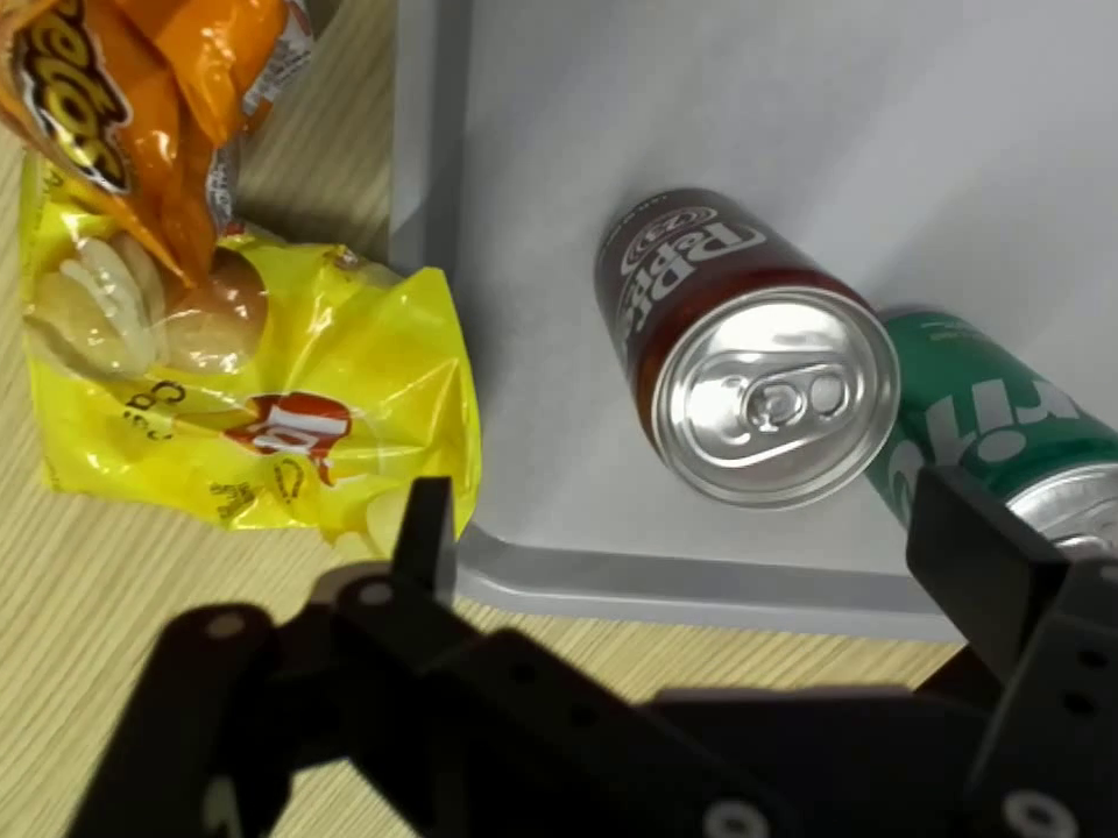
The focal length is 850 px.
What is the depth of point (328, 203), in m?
0.270
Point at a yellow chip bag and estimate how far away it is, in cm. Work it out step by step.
Pixel: (254, 393)
Opposite edges: (25, 318), (478, 421)
Apparent size = √((478 − 25)² + (421 − 318)²) = 465 px
Actual size ≈ 13.9 cm
Depth = focal length × actual size / apparent size = 850 × 13.9 / 465 = 25.4 cm
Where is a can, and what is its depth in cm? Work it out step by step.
Pixel: (751, 341)
Opposite edges: (658, 454), (806, 258)
Apparent size = √((806 − 658)² + (454 − 258)²) = 246 px
Actual size ≈ 5.4 cm
Depth = focal length × actual size / apparent size = 850 × 5.4 / 246 = 18.7 cm
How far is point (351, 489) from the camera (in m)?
0.260
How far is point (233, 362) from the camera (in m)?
0.252
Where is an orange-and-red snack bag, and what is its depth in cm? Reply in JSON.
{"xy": [129, 83], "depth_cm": 20.7}
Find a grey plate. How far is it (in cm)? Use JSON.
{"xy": [995, 153], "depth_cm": 26.4}
